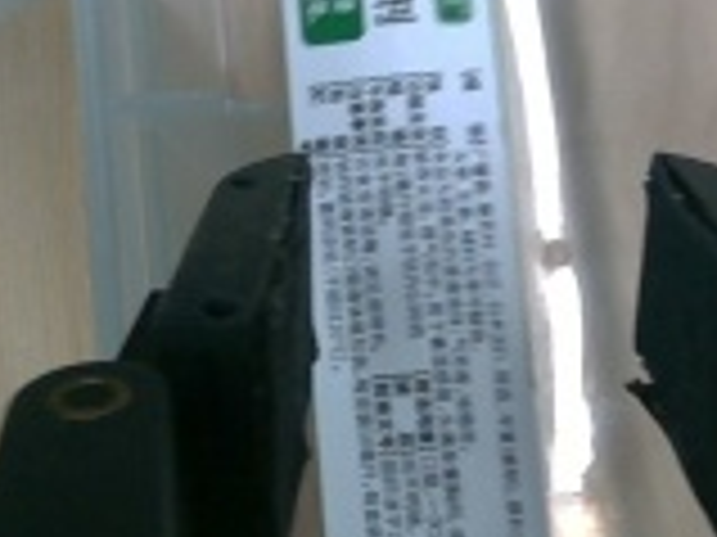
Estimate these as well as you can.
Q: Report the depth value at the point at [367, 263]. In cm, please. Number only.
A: 12.4
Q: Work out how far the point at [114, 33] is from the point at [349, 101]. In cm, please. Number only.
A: 3.2
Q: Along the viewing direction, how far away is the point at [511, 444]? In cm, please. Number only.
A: 12.4
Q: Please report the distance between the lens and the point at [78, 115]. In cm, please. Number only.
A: 22.1
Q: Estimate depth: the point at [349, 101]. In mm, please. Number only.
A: 125
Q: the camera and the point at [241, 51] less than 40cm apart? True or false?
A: true
